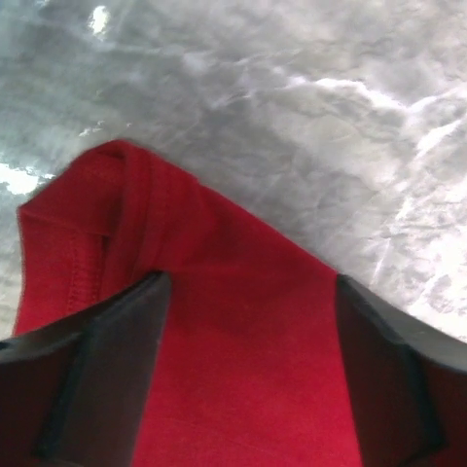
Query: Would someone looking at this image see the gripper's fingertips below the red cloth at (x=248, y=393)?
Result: No.
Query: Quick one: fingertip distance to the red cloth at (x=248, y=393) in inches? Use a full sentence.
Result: The red cloth sits 2.8 in from the gripper's fingertips.
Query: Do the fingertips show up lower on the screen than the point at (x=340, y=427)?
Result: No.
